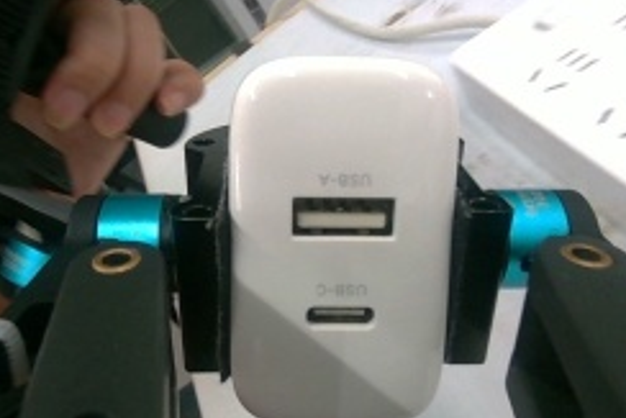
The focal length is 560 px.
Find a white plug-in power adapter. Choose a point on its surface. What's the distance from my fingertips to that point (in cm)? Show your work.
Where the fingertips would meet: at (317, 242), depth ≈ 11.2 cm
White plug-in power adapter: at (345, 134), depth ≈ 8.2 cm
Ahead = object depth - fingertip depth = 8.2 - 11.2 = -3.0 cm
Right of the fingertips ≈ 0.2 cm
Down from the fingertips ≈ -1.8 cm
Straight-line distance = √(ahead² + right² + down²) = √((-3.0)² + 0.2² + (-1.8)²) = 3.5 cm
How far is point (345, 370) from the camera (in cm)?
9.1
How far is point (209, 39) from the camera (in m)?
1.62
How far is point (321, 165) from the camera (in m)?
0.08
